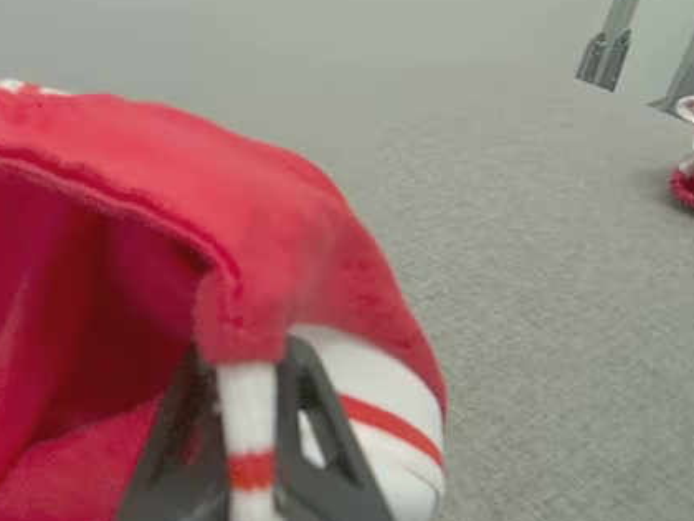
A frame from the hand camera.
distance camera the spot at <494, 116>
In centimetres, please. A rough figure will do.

50 centimetres.

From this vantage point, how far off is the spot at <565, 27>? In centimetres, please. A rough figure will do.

113 centimetres.

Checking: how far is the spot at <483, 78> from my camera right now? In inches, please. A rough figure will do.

23 inches.

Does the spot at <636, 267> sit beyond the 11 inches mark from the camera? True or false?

True.

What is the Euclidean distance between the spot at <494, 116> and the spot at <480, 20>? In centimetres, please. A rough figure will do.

53 centimetres.

